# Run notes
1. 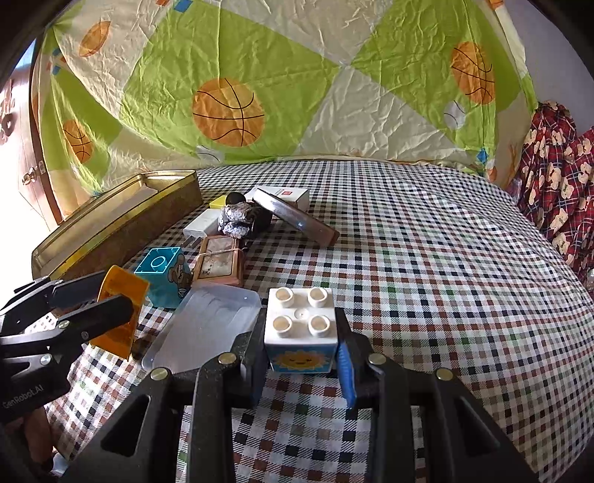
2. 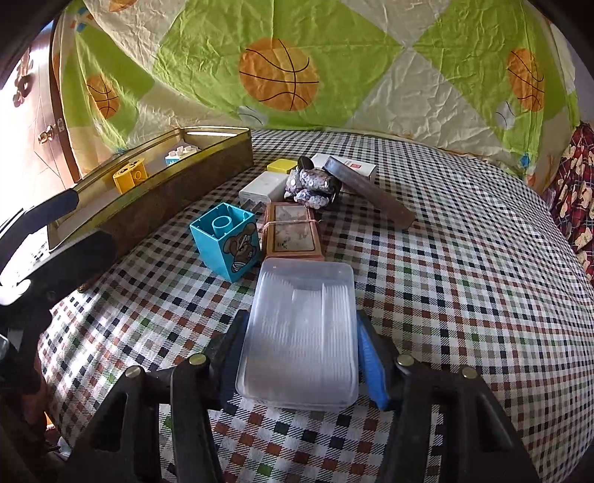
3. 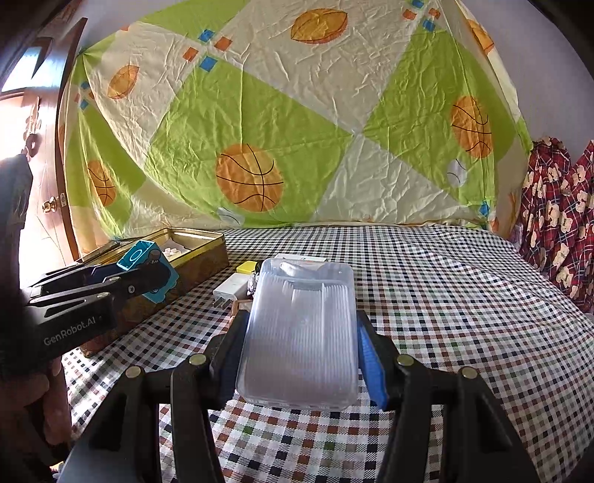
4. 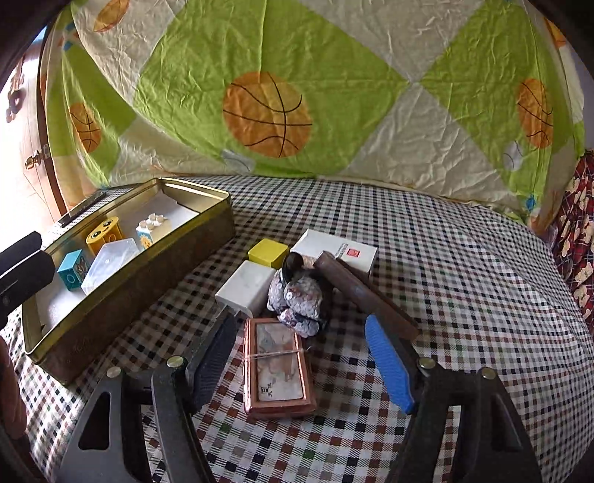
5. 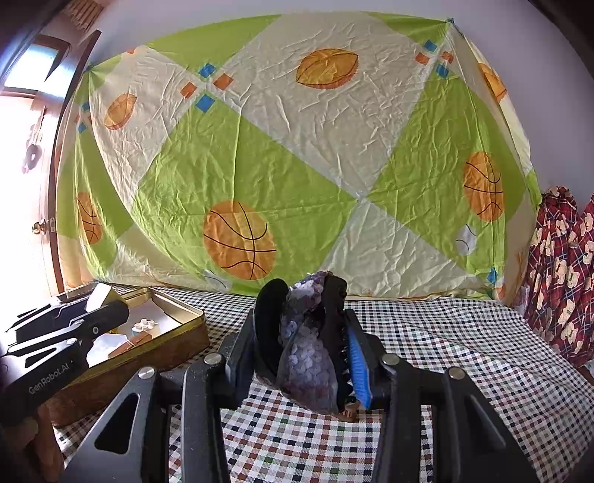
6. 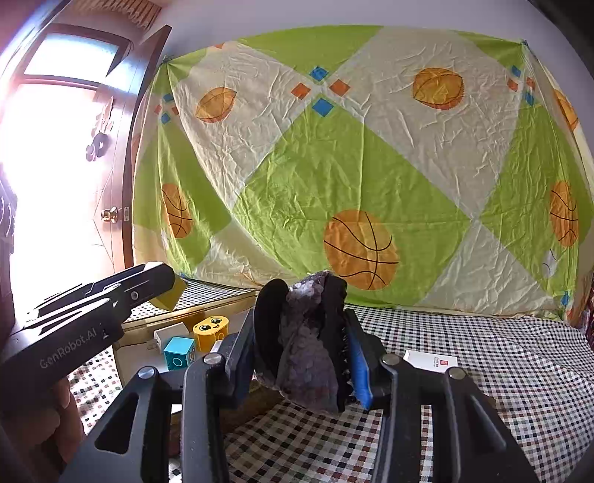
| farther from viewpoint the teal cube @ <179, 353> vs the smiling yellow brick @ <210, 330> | the smiling yellow brick |
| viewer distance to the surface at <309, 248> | 47.9 cm |
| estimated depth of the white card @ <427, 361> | 22.6 cm |
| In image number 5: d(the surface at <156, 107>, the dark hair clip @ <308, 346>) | 61.8 cm |
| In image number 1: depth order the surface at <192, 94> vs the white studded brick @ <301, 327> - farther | the surface at <192, 94> |
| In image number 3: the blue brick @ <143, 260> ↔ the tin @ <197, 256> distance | 17.0 cm |
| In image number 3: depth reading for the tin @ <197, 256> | 30.7 cm |
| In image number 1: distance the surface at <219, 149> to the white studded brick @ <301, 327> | 47.2 cm |
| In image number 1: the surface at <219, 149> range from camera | 45.9 cm |
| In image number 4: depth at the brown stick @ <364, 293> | 15.9 cm |
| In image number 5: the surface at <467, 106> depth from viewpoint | 36.1 cm |
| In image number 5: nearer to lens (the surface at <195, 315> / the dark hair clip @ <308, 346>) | the dark hair clip @ <308, 346> |
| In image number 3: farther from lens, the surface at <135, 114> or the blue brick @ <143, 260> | the surface at <135, 114> |
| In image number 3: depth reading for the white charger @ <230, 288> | 26.1 cm |
